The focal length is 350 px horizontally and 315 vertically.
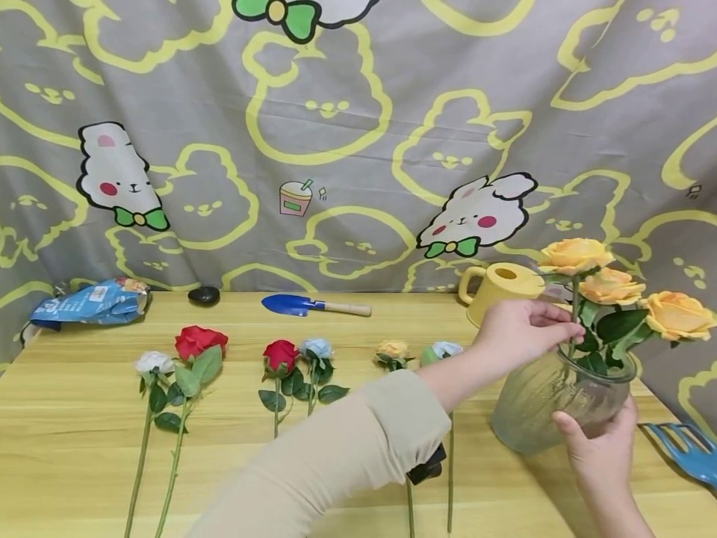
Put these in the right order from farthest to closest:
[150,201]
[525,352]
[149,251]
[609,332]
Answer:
1. [149,251]
2. [150,201]
3. [609,332]
4. [525,352]

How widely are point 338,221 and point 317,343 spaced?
23.2 centimetres

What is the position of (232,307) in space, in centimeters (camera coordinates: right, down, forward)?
(-24.0, 8.1, 63.7)

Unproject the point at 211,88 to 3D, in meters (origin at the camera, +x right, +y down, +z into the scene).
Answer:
(-0.198, -0.270, 0.449)

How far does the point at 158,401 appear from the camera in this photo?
453mm

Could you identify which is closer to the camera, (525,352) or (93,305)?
(525,352)

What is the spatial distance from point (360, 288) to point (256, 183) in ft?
1.04

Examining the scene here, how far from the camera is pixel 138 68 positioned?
0.40m

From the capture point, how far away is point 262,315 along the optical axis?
0.63m

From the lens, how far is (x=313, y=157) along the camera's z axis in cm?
52.1

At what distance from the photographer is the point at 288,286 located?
27.53 inches

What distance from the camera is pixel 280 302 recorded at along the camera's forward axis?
0.67 m

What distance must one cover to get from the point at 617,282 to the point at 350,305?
0.41 metres

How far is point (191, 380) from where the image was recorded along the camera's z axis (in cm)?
46.2

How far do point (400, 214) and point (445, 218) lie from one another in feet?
0.30

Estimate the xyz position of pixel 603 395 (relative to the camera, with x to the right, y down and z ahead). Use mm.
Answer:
(246, 142, 383)

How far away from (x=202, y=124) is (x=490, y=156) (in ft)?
1.41

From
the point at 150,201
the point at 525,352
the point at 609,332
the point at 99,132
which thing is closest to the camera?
the point at 525,352

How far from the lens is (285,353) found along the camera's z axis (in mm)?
513

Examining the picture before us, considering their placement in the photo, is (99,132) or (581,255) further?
(99,132)

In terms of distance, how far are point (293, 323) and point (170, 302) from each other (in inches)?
9.45

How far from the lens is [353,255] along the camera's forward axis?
25.80 inches

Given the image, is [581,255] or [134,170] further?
[134,170]
